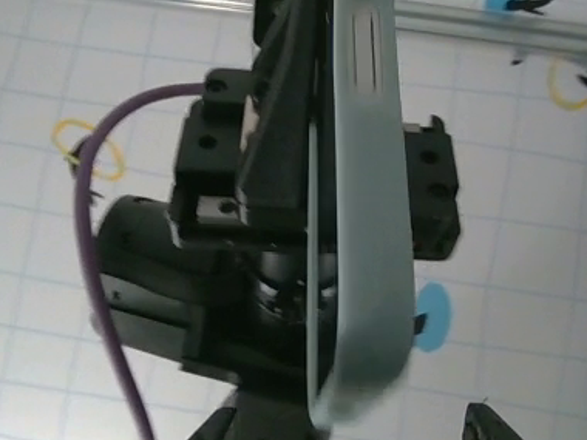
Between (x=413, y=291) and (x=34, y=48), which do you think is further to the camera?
(x=34, y=48)

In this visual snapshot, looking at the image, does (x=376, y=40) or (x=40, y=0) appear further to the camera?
(x=40, y=0)

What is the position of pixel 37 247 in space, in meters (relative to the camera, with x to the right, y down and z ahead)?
(-0.328, 0.036, 0.804)

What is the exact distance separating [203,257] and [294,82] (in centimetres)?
12.5

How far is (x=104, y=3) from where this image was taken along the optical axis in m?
0.841

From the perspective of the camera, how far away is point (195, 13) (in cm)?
82.4

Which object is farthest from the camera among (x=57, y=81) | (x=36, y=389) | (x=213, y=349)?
(x=57, y=81)

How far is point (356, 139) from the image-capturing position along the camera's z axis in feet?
0.304

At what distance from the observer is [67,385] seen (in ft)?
2.539

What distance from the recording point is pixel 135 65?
824 mm

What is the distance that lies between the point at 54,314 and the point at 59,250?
81 mm

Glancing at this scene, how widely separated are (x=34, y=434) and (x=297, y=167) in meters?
0.726

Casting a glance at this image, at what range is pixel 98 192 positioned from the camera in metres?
0.804

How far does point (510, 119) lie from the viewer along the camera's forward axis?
752 mm

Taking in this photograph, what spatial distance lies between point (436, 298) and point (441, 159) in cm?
54.3

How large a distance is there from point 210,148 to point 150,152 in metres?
0.611

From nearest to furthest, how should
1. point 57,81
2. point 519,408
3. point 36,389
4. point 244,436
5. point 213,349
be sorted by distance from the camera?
point 244,436 < point 213,349 < point 519,408 < point 36,389 < point 57,81

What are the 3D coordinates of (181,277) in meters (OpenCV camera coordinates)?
(-0.049, 0.025, 0.271)

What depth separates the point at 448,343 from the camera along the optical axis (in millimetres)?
720

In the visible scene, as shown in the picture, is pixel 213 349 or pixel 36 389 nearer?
pixel 213 349

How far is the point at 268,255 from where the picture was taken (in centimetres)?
22.9

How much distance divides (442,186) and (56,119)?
28.82 inches

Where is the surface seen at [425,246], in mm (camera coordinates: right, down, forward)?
(45, 9, 203)
